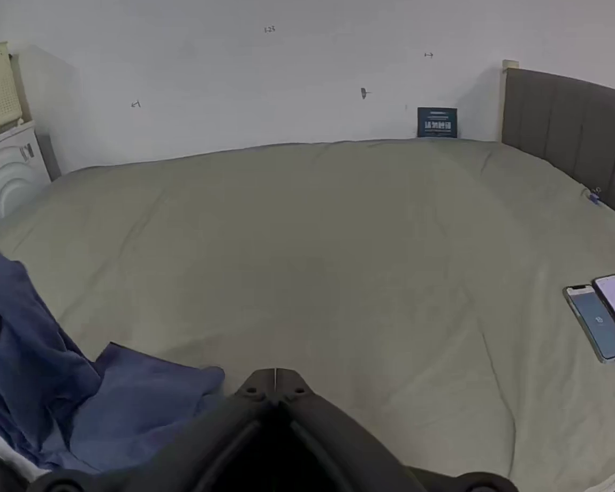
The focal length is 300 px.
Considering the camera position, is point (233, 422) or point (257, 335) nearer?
point (233, 422)

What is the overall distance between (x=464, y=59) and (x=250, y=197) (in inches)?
40.48

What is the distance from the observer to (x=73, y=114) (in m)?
1.11

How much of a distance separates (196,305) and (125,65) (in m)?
1.22

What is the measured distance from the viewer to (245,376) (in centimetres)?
31.1

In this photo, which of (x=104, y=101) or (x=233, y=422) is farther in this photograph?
(x=104, y=101)

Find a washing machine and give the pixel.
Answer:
[4, 176]

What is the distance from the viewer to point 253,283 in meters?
0.44

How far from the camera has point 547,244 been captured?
1.498 ft

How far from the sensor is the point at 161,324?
0.38 metres

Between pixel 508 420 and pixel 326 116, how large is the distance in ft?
3.74

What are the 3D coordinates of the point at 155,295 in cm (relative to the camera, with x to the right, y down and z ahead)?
(-23.3, 7.8, 42.6)

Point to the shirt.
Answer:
(74, 387)

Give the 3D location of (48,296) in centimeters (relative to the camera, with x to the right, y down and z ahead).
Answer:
(-47.7, 10.0, 42.3)

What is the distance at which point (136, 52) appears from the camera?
0.98 m

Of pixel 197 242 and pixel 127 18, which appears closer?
pixel 197 242

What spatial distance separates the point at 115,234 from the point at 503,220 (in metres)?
0.83

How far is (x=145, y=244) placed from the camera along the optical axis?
550 mm

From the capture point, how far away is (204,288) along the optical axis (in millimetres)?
437
